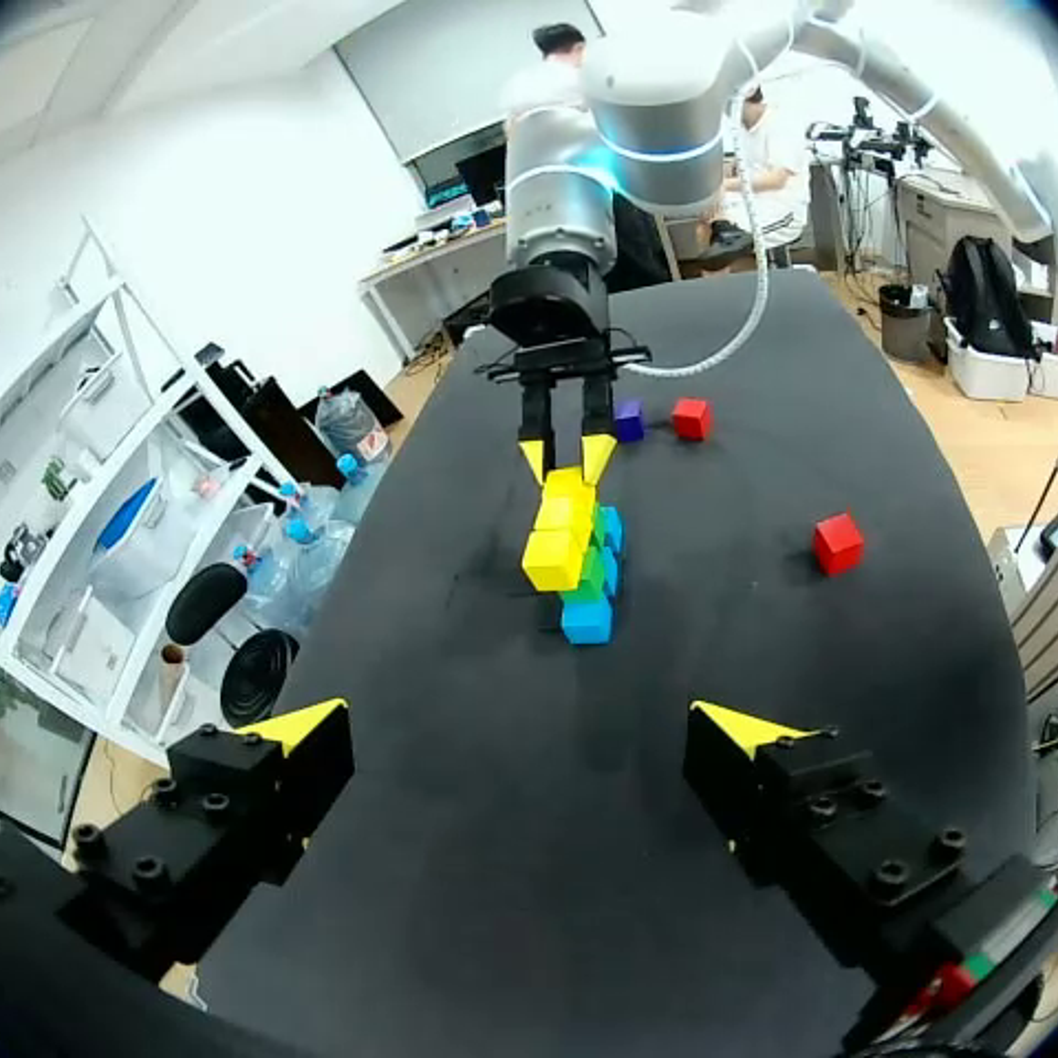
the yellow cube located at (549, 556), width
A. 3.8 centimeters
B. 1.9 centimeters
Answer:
A.
